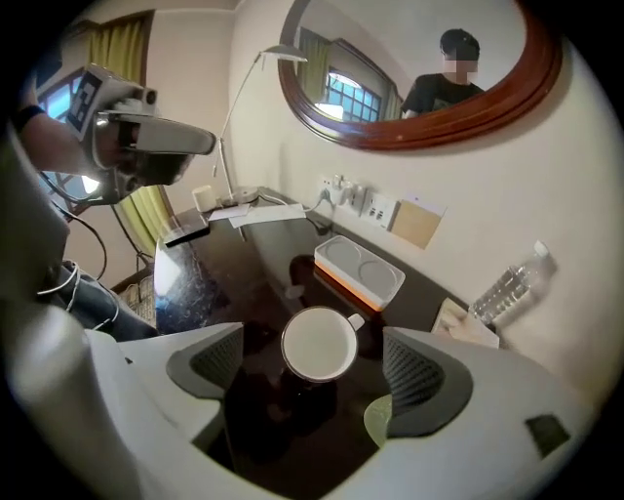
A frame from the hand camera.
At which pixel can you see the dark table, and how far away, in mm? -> column 244, row 273, 308 mm
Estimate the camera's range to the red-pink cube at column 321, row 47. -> not in frame
